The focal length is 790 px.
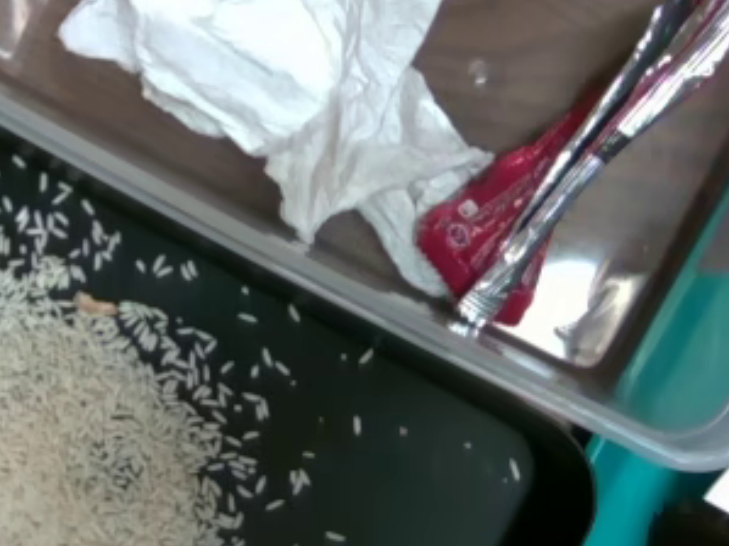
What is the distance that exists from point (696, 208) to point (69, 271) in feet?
0.747

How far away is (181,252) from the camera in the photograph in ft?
0.954

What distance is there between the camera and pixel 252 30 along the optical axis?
0.262m

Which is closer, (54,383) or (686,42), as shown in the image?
(686,42)

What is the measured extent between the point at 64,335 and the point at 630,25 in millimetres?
236

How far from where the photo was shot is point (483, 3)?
0.295m

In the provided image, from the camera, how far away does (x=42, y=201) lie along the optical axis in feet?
0.958

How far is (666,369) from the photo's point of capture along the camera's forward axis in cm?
26.5

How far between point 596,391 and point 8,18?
25.8 centimetres

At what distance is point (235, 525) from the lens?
0.936ft

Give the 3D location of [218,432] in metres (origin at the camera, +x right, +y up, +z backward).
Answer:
(-0.054, -0.058, -0.287)

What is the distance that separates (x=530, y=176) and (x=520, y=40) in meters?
0.063

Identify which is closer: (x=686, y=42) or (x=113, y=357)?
(x=686, y=42)

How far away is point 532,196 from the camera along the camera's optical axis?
25.5cm

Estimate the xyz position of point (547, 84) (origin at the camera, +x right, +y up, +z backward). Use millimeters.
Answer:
(65, 68, -293)

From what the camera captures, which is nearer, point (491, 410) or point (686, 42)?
point (686, 42)

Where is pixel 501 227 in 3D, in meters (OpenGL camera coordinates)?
(0.043, 0.015, -0.262)

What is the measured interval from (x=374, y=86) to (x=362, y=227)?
53 millimetres

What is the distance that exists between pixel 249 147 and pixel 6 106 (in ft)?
0.284

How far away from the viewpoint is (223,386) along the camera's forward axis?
0.944 feet

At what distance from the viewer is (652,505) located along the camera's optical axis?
0.284 m
